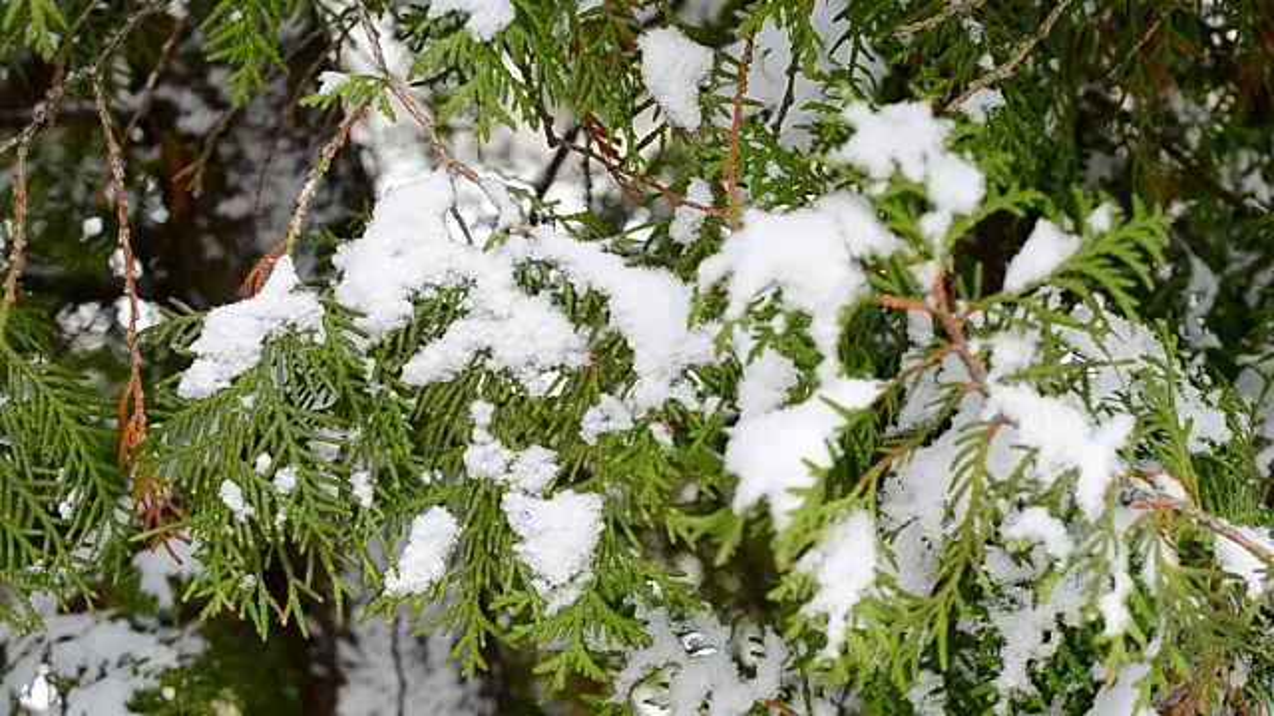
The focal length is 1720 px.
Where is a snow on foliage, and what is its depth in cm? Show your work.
Location: (791, 446)
Edges: (733, 504), (874, 380)
Span in the image = √((874 - 733)² + (504 - 380)²) = 188 px
Actual span ≈ 4.4 cm
Depth = focal length × actual span / span in the image = 1720 × 4.4 / 188 = 40.3 cm
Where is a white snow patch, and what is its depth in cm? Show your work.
Location: (249, 333)
Edges: (178, 390), (301, 291)
Span in the image = √((301 - 178)² + (390 - 291)²) = 158 px
Actual span ≈ 4.5 cm
Depth = focal length × actual span / span in the image = 1720 × 4.5 / 158 = 49.0 cm
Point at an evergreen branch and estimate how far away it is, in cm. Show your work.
Location: (737, 136)
Edges: (731, 229), (749, 34)
Span in the image = √((749 - 731)² + (229 - 34)²) = 196 px
Actual span ≈ 5.4 cm
Depth = focal length × actual span / span in the image = 1720 × 5.4 / 196 = 47.4 cm
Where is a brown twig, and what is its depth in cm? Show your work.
Location: (134, 388)
Edges: (98, 82), (154, 547)
Span in the image = √((154 - 98)² + (547 - 82)²) = 468 px
Actual span ≈ 14.5 cm
Depth = focal length × actual span / span in the image = 1720 × 14.5 / 468 = 53.3 cm
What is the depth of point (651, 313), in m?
0.485
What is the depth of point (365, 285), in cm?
49.9
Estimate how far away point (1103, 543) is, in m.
0.395
